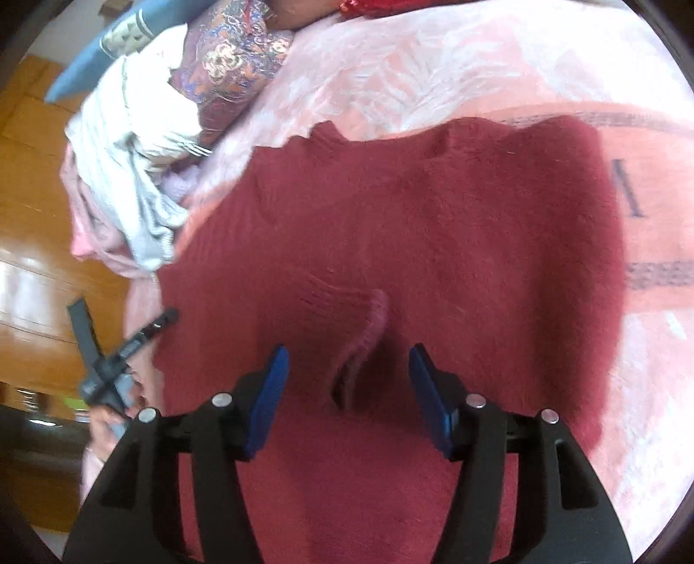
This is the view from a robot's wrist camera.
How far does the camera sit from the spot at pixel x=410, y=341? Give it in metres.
Its depth is about 0.135m.
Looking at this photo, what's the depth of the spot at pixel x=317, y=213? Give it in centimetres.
About 19.7cm from the camera.
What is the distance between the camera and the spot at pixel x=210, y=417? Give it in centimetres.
I'd say 6.6cm.
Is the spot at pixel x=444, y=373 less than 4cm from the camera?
No.
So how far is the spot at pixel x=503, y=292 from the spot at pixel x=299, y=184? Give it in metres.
Around 0.183m.
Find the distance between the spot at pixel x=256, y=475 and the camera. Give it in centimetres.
Depth: 17.9cm.
